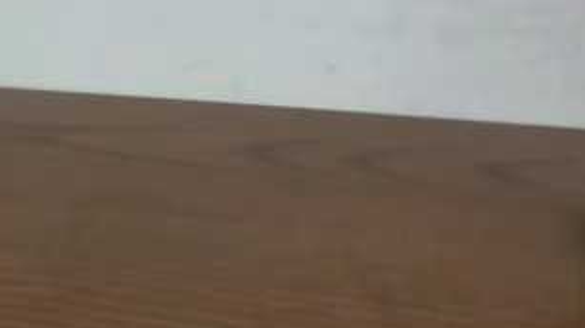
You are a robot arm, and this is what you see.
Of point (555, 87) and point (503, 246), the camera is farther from point (555, 87).
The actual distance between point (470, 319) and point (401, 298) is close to 4.1cm.
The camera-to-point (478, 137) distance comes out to 60.6cm.
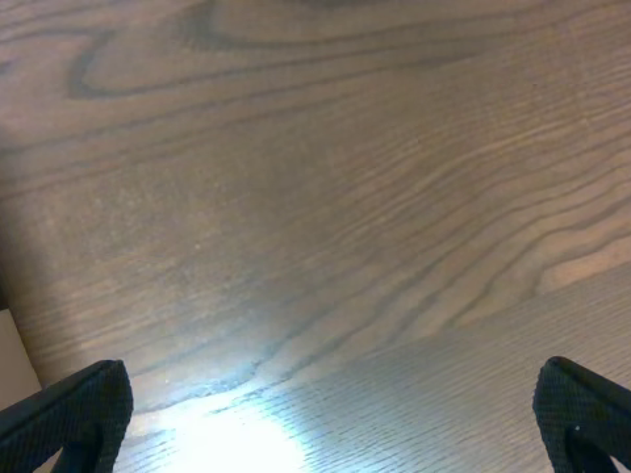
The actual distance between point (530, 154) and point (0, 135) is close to 38.9cm.
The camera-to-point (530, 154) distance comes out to 32.3cm.
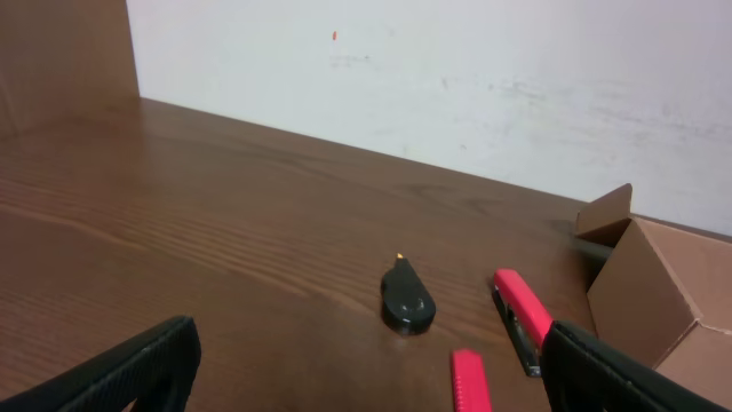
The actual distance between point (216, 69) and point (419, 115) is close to 35.1cm.
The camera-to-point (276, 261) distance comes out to 36.5cm.
